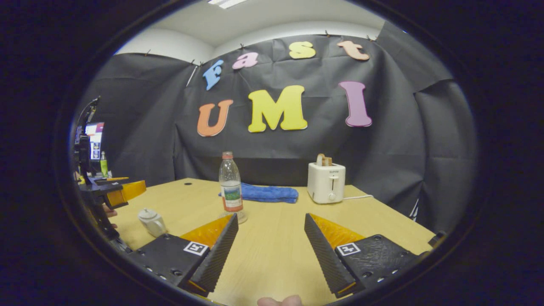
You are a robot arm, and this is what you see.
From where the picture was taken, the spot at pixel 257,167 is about 74.5 centimeters away.
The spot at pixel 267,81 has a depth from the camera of 70.6 centimeters.
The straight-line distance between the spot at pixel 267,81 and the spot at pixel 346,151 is 64.3 centimeters.
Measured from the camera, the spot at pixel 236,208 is 34.5 centimeters away.
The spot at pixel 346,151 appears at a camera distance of 58.6 centimeters.
